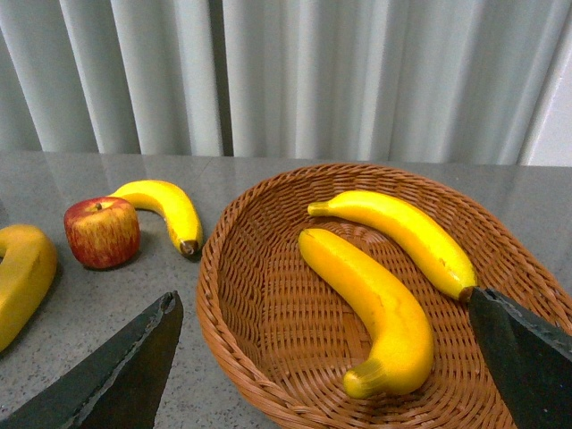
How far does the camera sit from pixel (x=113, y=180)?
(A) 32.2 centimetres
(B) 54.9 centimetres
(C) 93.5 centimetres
B
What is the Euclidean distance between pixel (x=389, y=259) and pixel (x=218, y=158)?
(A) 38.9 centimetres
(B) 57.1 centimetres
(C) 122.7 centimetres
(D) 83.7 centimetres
A
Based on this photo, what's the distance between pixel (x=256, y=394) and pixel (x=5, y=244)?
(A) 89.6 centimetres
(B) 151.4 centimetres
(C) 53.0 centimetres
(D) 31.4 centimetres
D
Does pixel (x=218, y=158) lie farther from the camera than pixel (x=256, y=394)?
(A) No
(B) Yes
B
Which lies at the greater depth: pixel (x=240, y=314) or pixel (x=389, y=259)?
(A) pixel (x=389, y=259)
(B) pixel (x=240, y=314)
A
